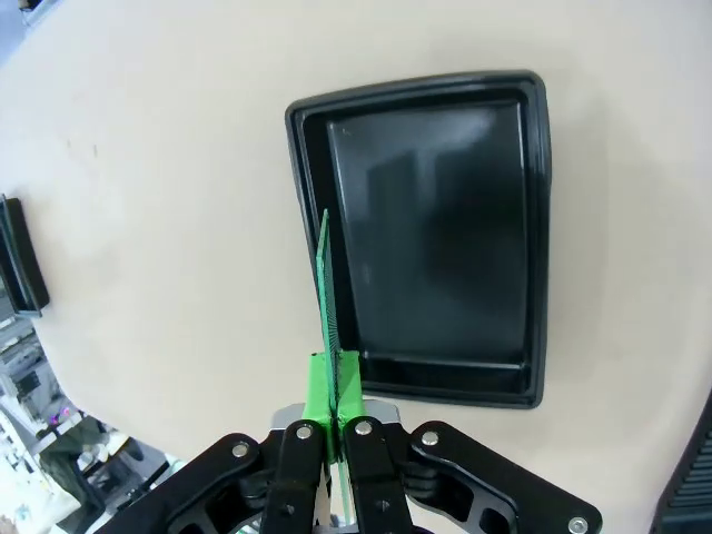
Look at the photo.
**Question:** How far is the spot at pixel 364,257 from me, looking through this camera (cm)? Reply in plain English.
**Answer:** In this image, the depth of the spot at pixel 364,257 is roughly 26.0 centimeters.

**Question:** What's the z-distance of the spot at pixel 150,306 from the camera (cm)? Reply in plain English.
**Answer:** Measured from the camera, the spot at pixel 150,306 is 37.0 centimeters away.

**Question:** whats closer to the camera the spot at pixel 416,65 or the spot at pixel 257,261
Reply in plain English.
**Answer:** In this photo, of the spot at pixel 416,65 and the spot at pixel 257,261, the one closer to the camera is the spot at pixel 416,65.

